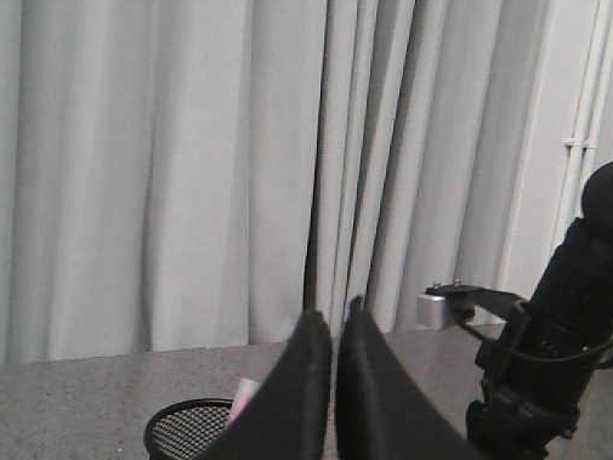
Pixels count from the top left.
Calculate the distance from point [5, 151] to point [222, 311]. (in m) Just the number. 0.311
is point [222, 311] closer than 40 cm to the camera no
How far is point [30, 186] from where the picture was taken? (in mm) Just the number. 657
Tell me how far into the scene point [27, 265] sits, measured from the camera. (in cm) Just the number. 66.9
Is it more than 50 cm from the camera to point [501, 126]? yes
